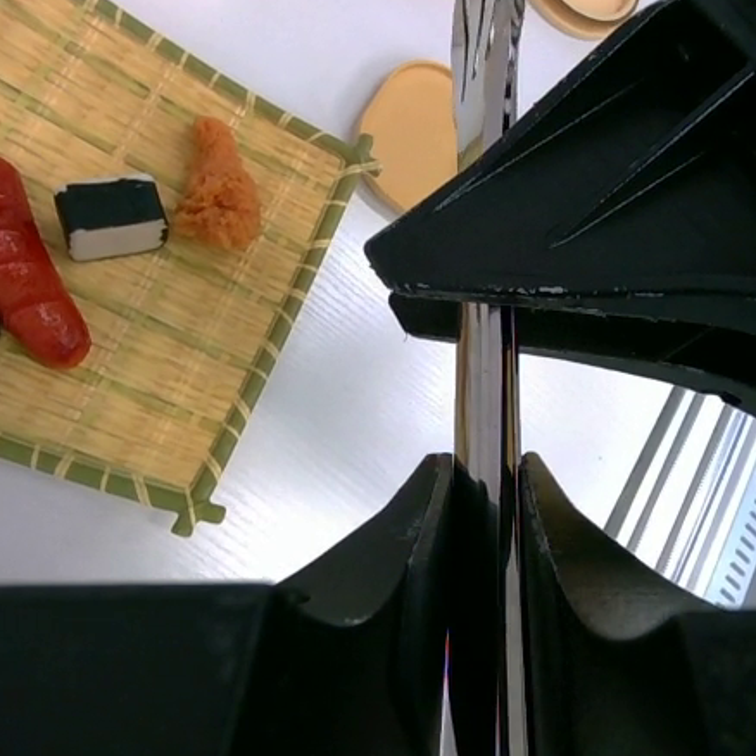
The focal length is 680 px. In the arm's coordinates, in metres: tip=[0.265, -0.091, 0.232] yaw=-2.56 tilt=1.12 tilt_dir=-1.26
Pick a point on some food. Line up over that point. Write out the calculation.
Food: at (23, 289)
Where the gripper would land: (279, 491)
Offset right in the picture: about -0.114 m
Offset up in the picture: about 0.078 m
Picture right, in the arm's axes = (cos(yaw), sin(yaw)) = (cos(-2.56), sin(-2.56)) = (-0.836, -0.549)
Picture up, in the arm's axes = (-sin(yaw), cos(yaw)) = (0.549, -0.836)
Move = offset right * picture right + offset up * picture up = -0.114 * (-0.836, -0.549) + 0.078 * (0.549, -0.836) = (0.138, -0.003) m
Goal = tip + move = (0.265, -0.091) + (0.138, -0.003) = (0.403, -0.094) m
Distance to move = sqrt(0.138^2 + (-0.003)^2) = 0.138 m
Lined up to begin with (within 0.02 m)? 0.138 >= 0.02, so no
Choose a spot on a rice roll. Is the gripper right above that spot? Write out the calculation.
Rice roll: at (111, 216)
Where the gripper would land: (279, 491)
Offset right in the picture: about -0.084 m
Offset up in the picture: about 0.110 m
Picture right, in the arm's axes = (cos(yaw), sin(yaw)) = (cos(-2.56), sin(-2.56)) = (-0.836, -0.549)
Picture up, in the arm's axes = (-sin(yaw), cos(yaw)) = (0.549, -0.836)
Move = offset right * picture right + offset up * picture up = -0.084 * (-0.836, -0.549) + 0.110 * (0.549, -0.836) = (0.131, -0.046) m
Goal = tip + move = (0.265, -0.091) + (0.131, -0.046) = (0.396, -0.137) m
Distance to move = sqrt(0.131^2 + (-0.046)^2) = 0.139 m
Lined up (within 0.02 m)? 0.139 >= 0.02, so no
